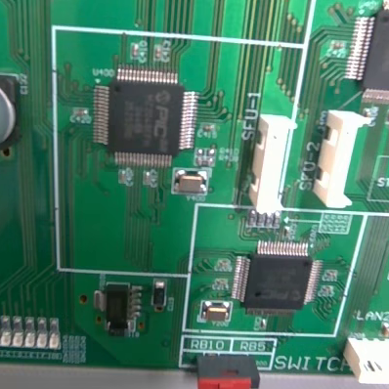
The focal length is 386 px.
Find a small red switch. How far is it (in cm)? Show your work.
Location: (229, 376)
Edge pixels: (197, 376), (259, 376)
Apparent size = 259 − 197 = 62 px
True size ≈ 1.0 cm
Distance from the camera = focal length × true size ÷ apparent size = 386 × 1.0 ÷ 62 = 6.2 cm
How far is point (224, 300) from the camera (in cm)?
6.3
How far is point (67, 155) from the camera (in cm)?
5.4
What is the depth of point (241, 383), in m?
0.062
